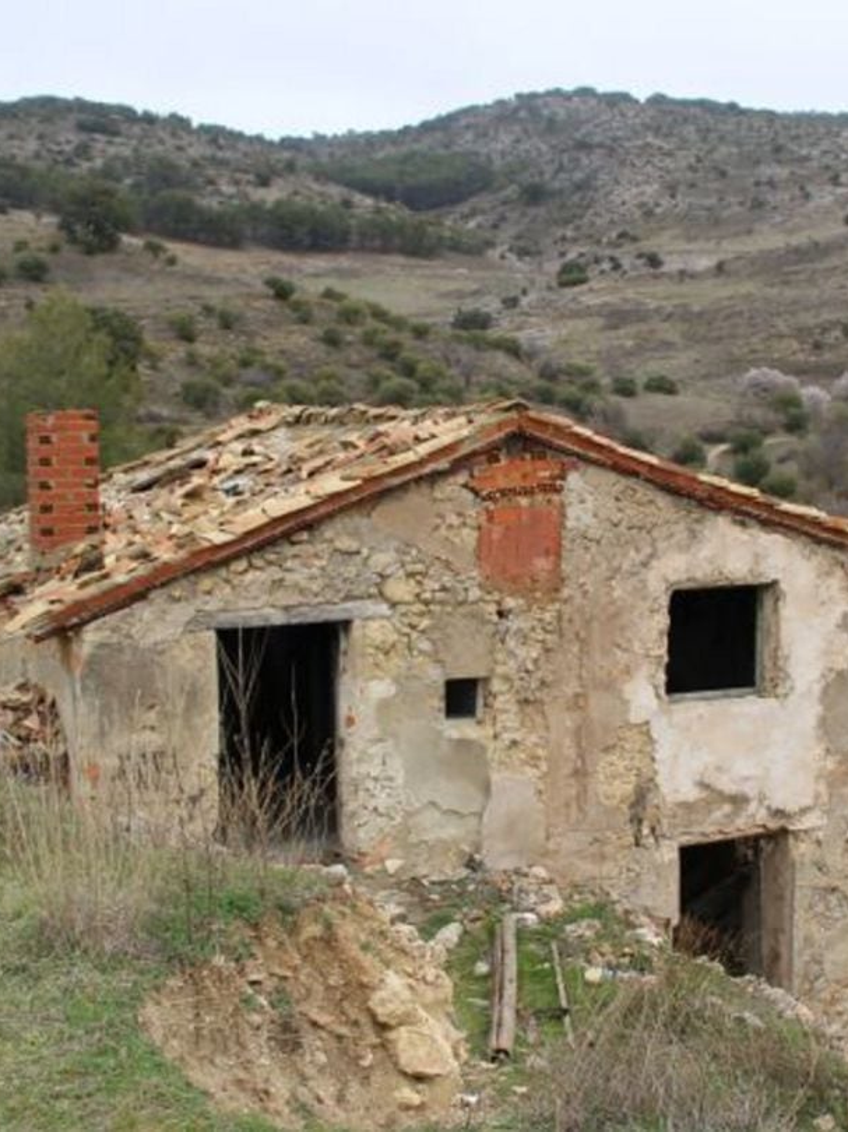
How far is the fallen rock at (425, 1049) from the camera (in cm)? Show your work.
Edges: (389, 1052), (453, 1052)
True span ≈ 25.6 cm
Apparent span = 453 - 389 = 64 px
Focal length ≈ 1610 px
Depth = focal length × true span / apparent span = 1610 × 25.6 / 64 = 644.0 cm
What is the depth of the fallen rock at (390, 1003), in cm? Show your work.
Edges: (387, 970), (387, 1030)
True span ≈ 24.3 cm
Apparent span = 1030 - 970 = 60 px
Depth = focal length × true span / apparent span = 1610 × 24.3 / 60 = 652.0 cm
